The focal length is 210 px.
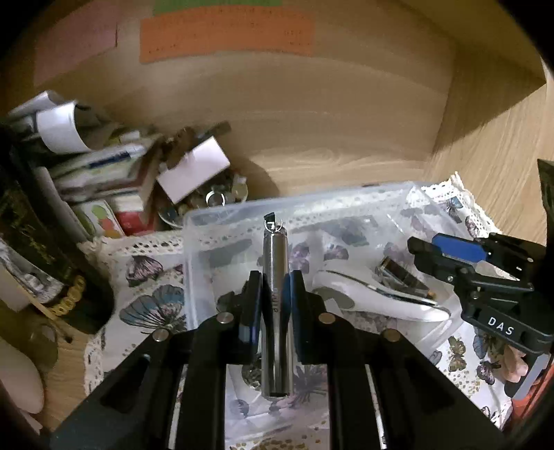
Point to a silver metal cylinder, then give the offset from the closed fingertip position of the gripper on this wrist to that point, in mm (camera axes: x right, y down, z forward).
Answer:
(275, 277), offset (-1, -5, -14)

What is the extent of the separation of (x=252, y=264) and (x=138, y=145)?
160mm

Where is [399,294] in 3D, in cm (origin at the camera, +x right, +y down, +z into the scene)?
(10.7, 6.2, 15.9)

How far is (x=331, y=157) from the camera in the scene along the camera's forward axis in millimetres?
319

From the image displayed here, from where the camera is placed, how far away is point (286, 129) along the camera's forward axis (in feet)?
0.89

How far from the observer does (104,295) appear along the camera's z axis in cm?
15.5

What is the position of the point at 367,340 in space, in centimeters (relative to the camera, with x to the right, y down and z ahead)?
(3.3, 4.3, 6.5)

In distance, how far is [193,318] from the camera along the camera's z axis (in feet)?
0.33

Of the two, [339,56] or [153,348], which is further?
[339,56]

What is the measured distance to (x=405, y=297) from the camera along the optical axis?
15.4cm

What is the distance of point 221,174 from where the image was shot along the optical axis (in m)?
0.24

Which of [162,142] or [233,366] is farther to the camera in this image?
[162,142]

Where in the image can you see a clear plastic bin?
(242, 215)

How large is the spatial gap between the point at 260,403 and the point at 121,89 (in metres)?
0.34

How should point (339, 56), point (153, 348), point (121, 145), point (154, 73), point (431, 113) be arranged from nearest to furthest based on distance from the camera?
point (153, 348) → point (121, 145) → point (154, 73) → point (339, 56) → point (431, 113)

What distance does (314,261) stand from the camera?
225 millimetres

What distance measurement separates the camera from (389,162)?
0.36m

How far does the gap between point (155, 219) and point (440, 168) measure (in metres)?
0.52

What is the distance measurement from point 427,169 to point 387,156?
144 millimetres
